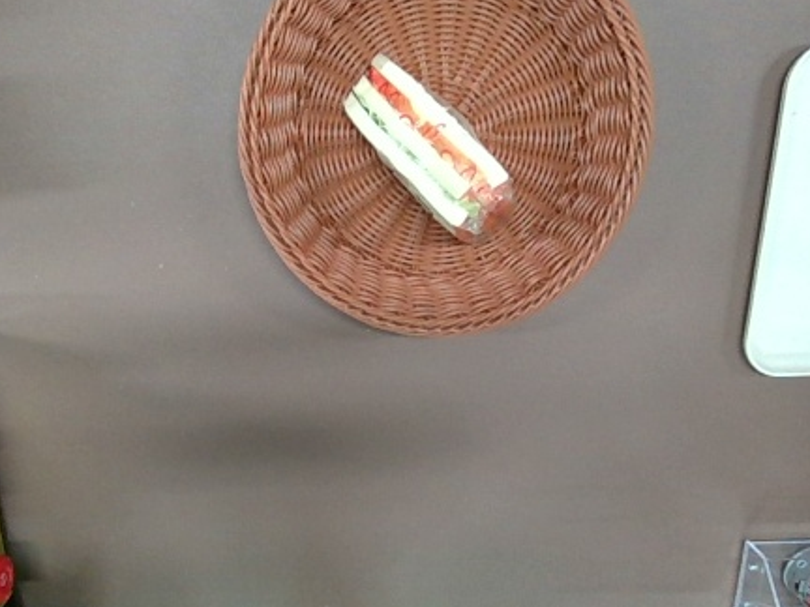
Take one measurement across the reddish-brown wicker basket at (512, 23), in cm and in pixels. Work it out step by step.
Real size ≈ 29.0 cm
Opposite edges: (240, 133), (649, 133)
Size in the image = 649 − 240 = 409 px
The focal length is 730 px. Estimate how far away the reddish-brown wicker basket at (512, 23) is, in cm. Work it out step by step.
Depth = focal length × real size ÷ size in the image = 730 × 29.0 ÷ 409 = 51.8 cm
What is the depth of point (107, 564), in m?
0.693
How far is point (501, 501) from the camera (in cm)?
67.5
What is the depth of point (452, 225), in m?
0.471
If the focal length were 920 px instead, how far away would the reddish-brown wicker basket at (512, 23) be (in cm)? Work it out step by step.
Depth = focal length × real size ÷ size in the image = 920 × 29.0 ÷ 409 = 65.2 cm
